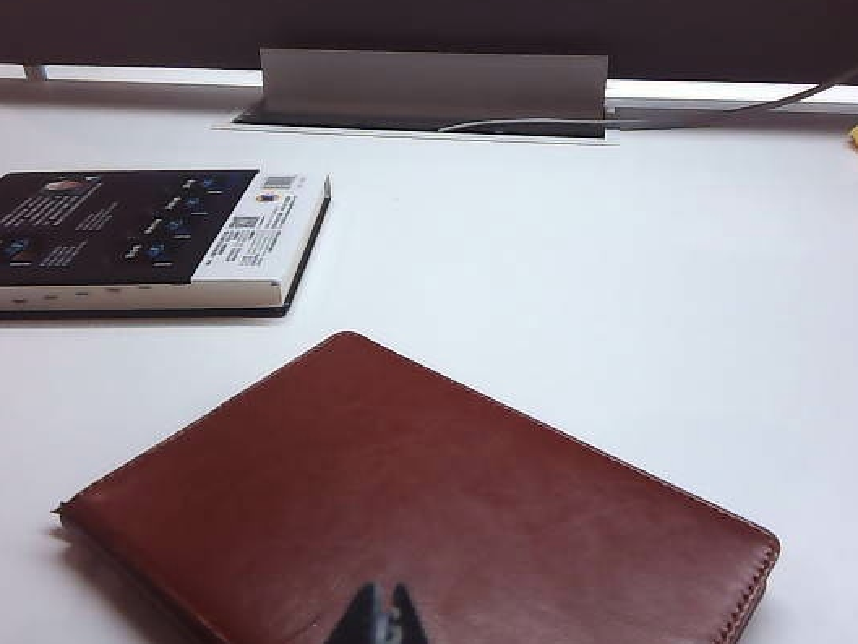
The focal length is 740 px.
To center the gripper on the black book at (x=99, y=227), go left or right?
left
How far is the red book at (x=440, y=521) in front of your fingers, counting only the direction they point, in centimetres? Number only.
12.0
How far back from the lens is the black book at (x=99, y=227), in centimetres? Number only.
47.7
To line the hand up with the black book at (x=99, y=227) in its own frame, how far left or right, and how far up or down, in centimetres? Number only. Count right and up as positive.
-22.2, -12.8
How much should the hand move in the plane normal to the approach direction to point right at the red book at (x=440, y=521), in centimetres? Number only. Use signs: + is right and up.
0.4, -12.2
